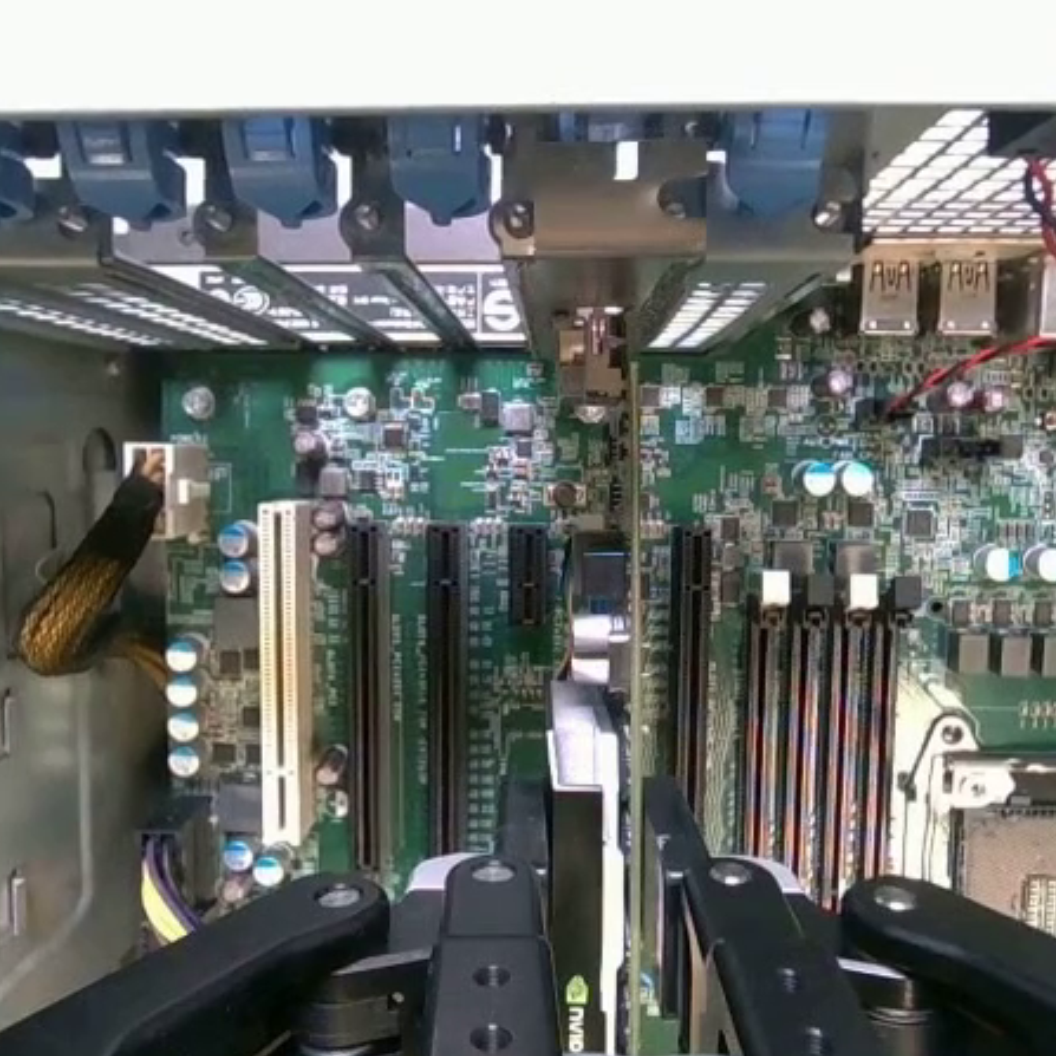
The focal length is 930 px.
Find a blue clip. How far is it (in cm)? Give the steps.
Pixel: (440, 166)
Edge pixels: (392, 171), (488, 166)
Size in pixels = sqrt((488 - 392)**2 + (171 - 166)**2) = 96 px
Physical size ~ 1.2 cm
Distance from the camera = focal length * physical size / size in pixels = 930 * 1.2 / 96 = 11.6 cm
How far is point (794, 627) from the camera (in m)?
0.23
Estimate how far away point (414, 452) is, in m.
0.24
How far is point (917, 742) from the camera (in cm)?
23.6
